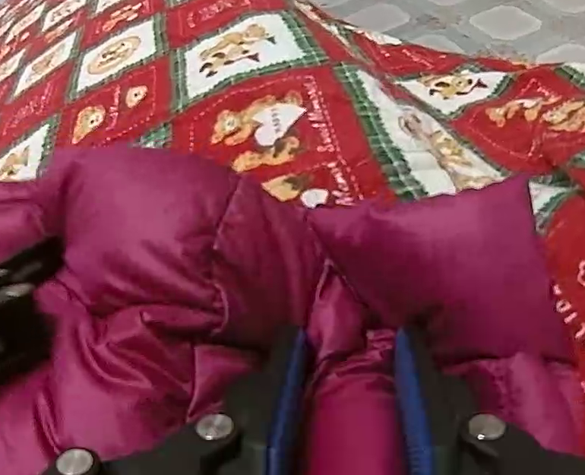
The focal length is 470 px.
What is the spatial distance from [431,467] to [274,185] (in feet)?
0.43

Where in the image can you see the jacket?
[358, 463]

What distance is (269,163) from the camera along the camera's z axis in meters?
0.19

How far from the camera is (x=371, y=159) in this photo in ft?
0.59

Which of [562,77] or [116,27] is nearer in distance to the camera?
[562,77]

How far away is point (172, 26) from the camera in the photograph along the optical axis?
32.8 centimetres

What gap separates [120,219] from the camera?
12.7 centimetres

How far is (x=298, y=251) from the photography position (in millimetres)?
122

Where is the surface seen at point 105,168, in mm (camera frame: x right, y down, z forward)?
(-58, -21, 137)

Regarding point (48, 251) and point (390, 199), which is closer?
point (48, 251)

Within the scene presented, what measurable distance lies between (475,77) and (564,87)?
7.1cm

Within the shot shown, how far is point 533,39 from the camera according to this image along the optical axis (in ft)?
3.37

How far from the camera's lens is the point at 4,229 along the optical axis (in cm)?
14.5

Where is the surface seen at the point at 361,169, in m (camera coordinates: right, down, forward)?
(0.026, -0.026, 0.177)

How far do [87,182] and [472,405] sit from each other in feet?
0.40

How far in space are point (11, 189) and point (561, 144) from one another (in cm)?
21.8

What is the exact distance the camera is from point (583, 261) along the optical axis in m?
0.11

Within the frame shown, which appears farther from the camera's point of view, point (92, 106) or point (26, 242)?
point (92, 106)
